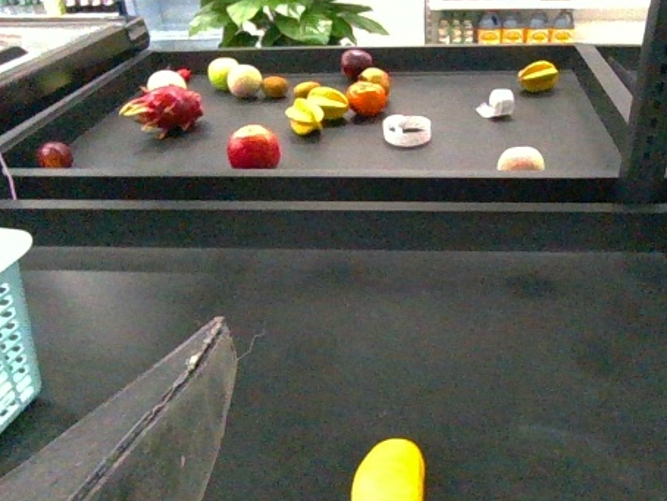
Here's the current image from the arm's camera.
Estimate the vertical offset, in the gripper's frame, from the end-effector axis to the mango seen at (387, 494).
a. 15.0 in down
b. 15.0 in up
a
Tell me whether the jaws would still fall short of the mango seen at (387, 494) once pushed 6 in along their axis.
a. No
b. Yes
b
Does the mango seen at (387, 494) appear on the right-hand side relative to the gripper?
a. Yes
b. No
b
